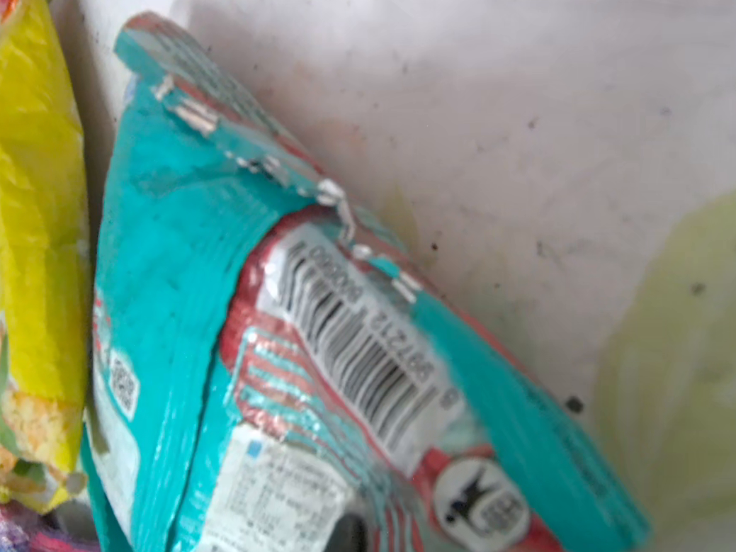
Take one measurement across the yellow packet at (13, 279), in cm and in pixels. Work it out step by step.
True size ≈ 15.4 cm
Edge pixels: (4, 22), (22, 502)
Size in pixels = √((22 - 4)² + (502 - 22)²) = 480 px
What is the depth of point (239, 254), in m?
0.082
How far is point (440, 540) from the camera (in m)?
0.067
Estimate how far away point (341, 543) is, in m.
0.078
